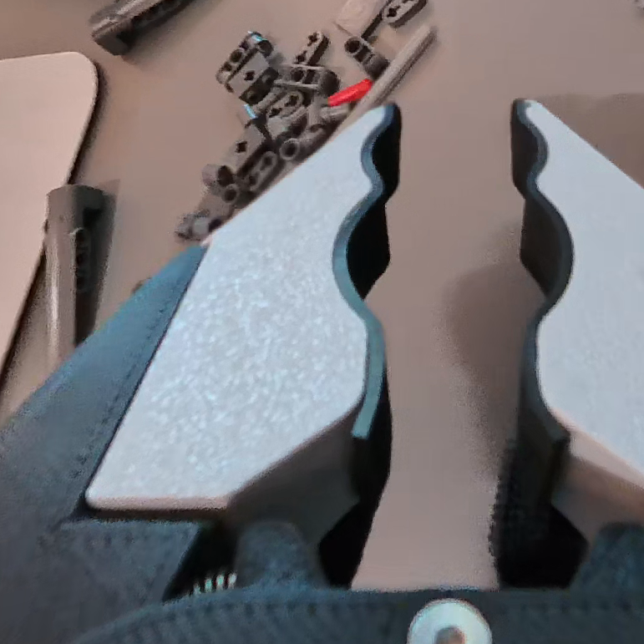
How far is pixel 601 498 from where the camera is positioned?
0.068 m

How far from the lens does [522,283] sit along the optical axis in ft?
0.551

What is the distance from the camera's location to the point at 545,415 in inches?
2.79

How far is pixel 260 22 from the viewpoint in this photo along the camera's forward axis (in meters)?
0.246

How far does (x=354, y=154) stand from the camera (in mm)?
111

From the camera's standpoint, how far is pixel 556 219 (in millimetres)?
93

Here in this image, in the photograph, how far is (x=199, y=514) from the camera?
0.232 ft

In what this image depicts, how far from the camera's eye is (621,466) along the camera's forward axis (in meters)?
0.065

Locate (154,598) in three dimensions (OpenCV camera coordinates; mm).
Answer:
(-13, 21, 65)

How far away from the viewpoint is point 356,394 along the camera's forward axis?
0.251 ft
